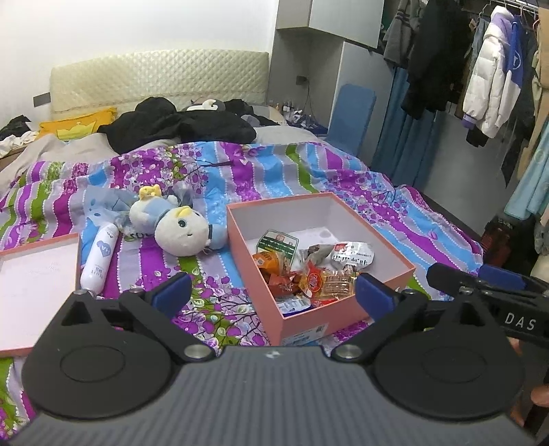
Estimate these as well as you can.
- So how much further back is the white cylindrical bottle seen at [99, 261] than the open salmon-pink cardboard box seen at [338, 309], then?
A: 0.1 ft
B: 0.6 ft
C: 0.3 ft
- C: 0.3 ft
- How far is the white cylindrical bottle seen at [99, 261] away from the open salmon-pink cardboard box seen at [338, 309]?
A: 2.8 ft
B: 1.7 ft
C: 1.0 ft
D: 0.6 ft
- B: 1.7 ft
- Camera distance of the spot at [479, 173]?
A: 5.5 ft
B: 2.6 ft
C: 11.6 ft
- A: 5.5 ft
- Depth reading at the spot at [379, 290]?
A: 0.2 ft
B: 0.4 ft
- B: 0.4 ft
